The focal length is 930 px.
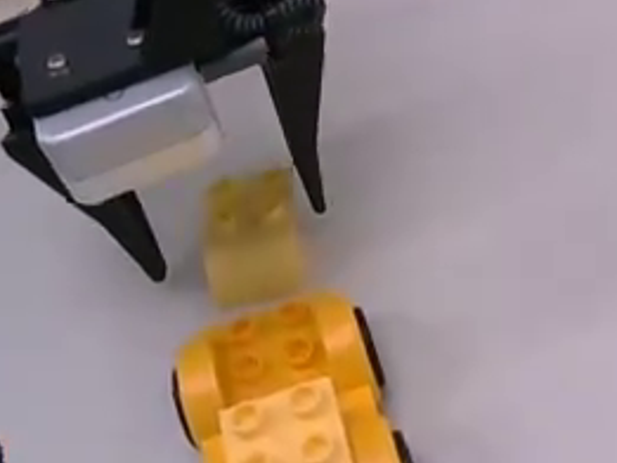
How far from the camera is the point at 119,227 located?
32.6 cm

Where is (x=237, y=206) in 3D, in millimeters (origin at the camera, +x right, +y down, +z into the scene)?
(-25, -10, 351)

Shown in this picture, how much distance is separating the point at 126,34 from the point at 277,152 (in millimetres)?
158

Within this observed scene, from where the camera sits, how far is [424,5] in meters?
0.450

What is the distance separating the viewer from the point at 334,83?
1.381ft

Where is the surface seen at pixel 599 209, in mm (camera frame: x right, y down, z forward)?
(107, -8, 332)

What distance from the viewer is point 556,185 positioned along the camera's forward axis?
34.5 centimetres

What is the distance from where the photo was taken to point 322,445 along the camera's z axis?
0.246 m

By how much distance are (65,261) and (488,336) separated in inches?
6.77

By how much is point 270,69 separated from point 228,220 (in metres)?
0.067

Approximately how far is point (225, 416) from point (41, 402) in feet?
0.326

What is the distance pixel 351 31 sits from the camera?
0.447 m

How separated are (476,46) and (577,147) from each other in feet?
0.281

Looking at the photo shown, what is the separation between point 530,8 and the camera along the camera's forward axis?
42.9cm

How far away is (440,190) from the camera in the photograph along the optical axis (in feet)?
1.177

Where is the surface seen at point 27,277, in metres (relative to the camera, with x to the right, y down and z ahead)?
(-0.107, 0.017, 0.380)

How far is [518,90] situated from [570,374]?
14.6cm

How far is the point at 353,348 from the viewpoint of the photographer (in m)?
0.279
